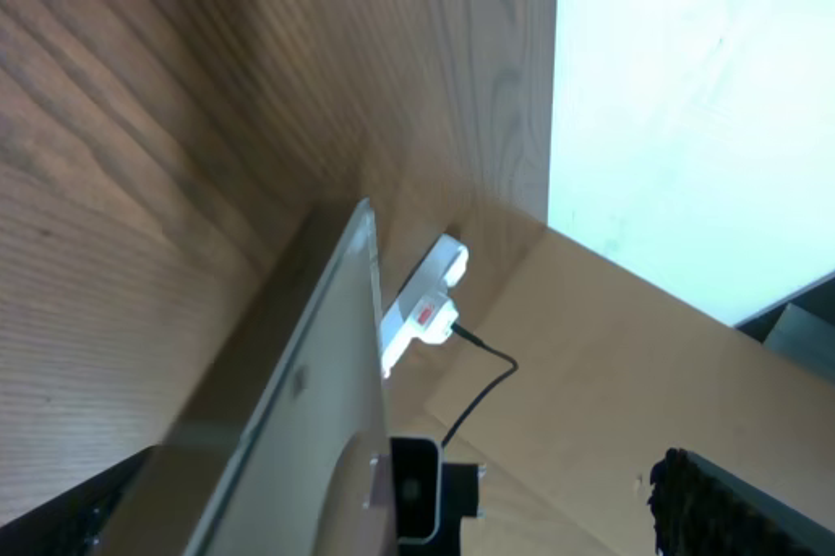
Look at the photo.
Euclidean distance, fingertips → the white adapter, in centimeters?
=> Roughly 42.9cm
